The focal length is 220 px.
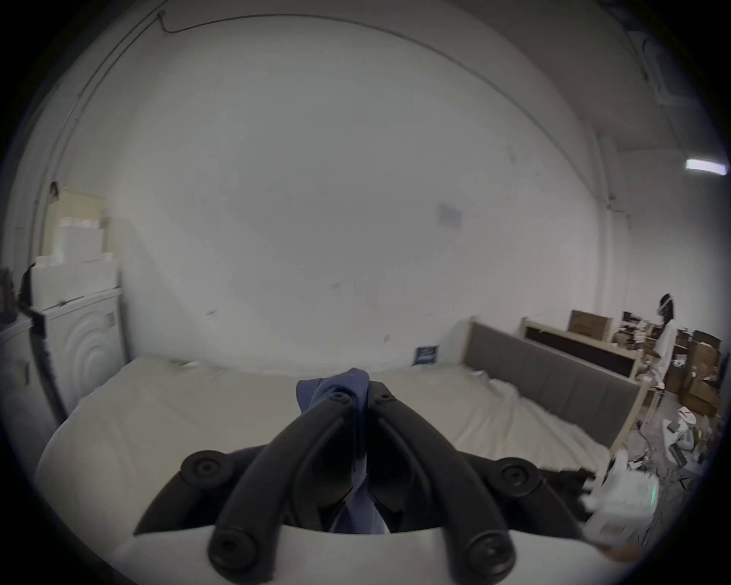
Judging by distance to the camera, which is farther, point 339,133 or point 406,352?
point 406,352

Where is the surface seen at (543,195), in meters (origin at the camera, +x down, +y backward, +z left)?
(-1.031, -1.615, -1.870)

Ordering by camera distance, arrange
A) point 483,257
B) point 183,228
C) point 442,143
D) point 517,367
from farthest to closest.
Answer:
1. point 483,257
2. point 442,143
3. point 517,367
4. point 183,228

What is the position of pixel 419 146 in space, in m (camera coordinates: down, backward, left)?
(-0.929, -1.142, -0.338)

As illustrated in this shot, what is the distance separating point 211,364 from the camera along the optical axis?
3.057 ft

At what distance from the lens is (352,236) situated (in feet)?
3.607

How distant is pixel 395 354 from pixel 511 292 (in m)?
1.159

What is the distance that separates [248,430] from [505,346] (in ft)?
4.198

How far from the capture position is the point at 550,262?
177.1 cm

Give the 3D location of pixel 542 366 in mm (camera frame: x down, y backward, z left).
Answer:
(358, -785, -861)

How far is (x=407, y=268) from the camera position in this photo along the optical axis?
4.023 feet

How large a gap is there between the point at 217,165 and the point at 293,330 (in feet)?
3.185

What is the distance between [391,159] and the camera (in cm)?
110.3

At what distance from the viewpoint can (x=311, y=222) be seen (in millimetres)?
1025

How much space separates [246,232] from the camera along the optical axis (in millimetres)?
931

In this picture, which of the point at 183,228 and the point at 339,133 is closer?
the point at 183,228

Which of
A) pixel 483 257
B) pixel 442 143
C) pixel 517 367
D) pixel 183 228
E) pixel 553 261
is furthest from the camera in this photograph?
pixel 553 261

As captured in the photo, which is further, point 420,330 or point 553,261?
point 553,261

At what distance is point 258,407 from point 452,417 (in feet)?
2.533

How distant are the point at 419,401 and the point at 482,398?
0.332 meters

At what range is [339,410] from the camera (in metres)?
0.080

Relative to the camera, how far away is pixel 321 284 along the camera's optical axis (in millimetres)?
1083

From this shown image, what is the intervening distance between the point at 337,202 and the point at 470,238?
919mm
